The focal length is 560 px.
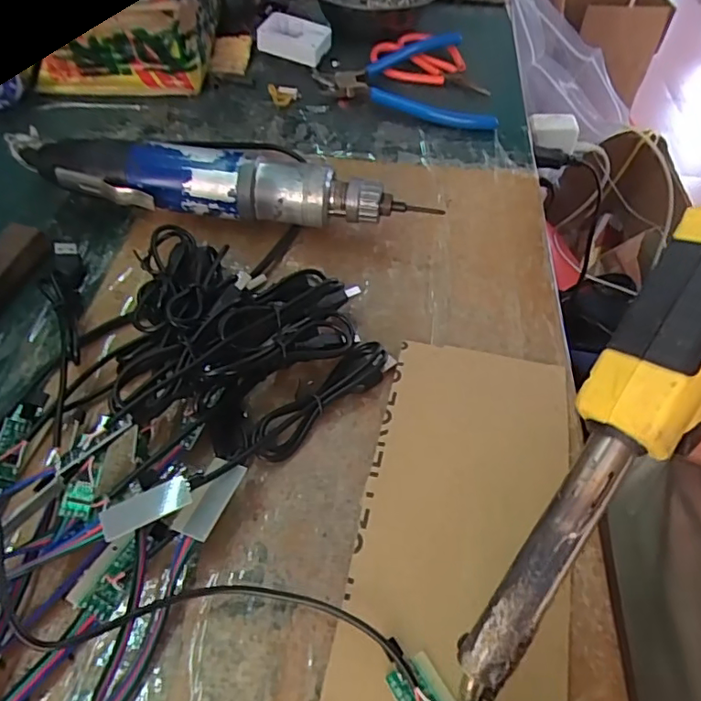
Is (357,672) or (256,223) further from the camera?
(256,223)

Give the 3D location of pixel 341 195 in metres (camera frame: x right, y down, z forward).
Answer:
(-0.005, -0.092, 0.332)

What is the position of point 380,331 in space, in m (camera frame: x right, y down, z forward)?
(0.016, -0.010, 0.301)

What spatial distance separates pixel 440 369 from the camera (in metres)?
0.284

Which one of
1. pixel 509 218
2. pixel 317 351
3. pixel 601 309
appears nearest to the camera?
pixel 317 351

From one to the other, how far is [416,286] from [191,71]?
0.276m

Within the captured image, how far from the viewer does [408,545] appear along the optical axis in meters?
0.228

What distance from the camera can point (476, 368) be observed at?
0.935ft

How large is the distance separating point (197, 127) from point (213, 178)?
12.5cm

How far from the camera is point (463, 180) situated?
1.277ft

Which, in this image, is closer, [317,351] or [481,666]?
[481,666]

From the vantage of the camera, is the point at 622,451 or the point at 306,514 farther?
the point at 306,514

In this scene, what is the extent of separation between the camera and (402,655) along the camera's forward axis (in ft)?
0.656

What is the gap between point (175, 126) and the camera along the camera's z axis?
0.427 m

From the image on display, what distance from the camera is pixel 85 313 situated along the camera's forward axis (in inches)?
12.10

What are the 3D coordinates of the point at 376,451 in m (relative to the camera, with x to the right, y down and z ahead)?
(0.012, 0.046, 0.255)

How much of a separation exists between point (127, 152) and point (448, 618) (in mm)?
303

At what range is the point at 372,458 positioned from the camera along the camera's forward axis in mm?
255

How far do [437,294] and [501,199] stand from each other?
0.342 ft

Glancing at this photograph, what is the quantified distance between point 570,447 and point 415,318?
0.341ft

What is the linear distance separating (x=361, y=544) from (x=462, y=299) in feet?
0.513

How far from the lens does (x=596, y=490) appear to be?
17.2cm

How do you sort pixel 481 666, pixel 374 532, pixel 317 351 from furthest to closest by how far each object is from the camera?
pixel 317 351 → pixel 374 532 → pixel 481 666
